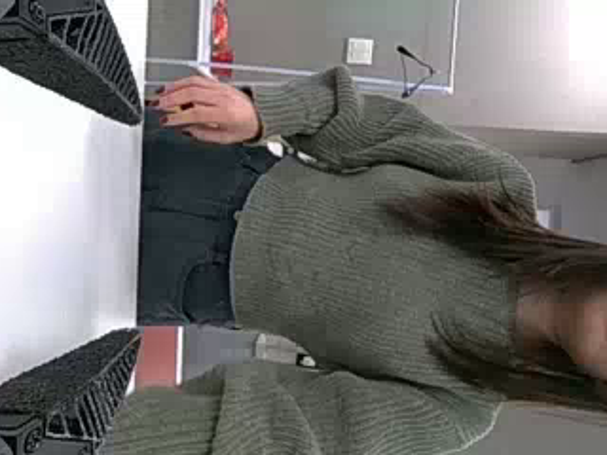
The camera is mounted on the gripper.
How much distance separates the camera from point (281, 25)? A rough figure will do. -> ~81 inches
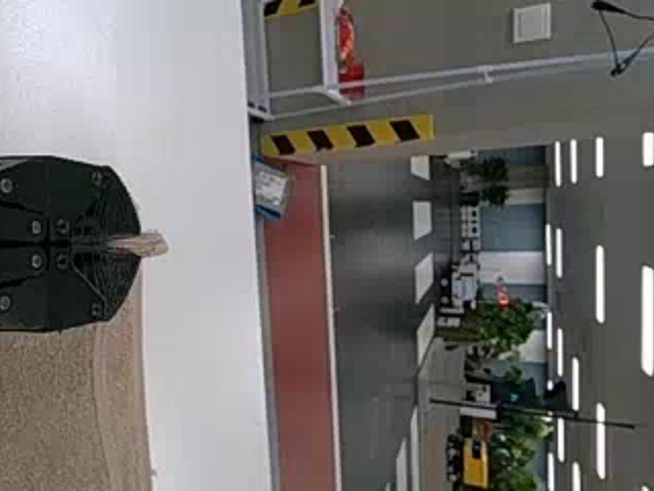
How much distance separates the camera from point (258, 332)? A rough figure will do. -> ~16 inches
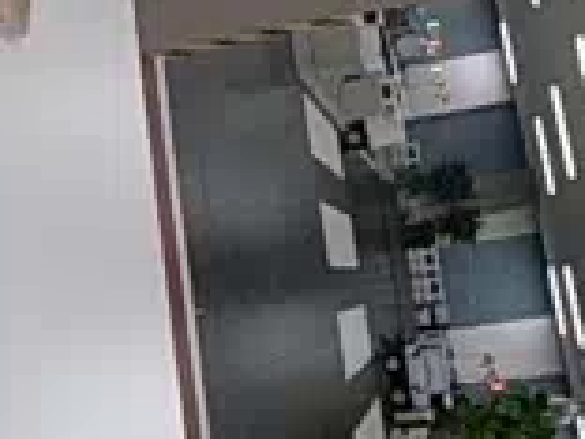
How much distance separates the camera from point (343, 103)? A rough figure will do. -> ~340 inches
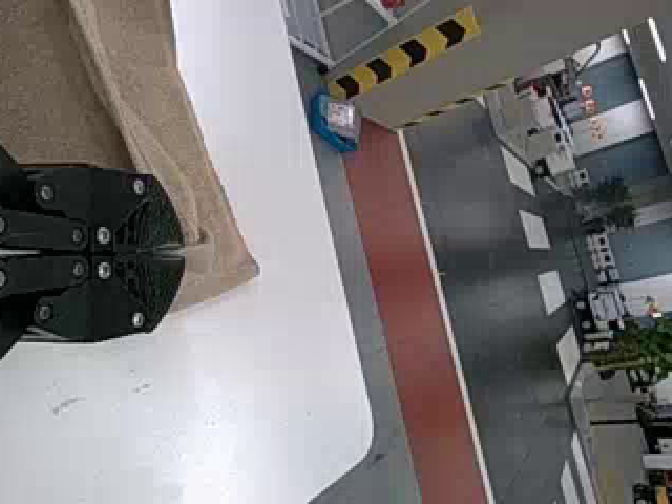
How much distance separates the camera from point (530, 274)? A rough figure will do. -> ~224 inches
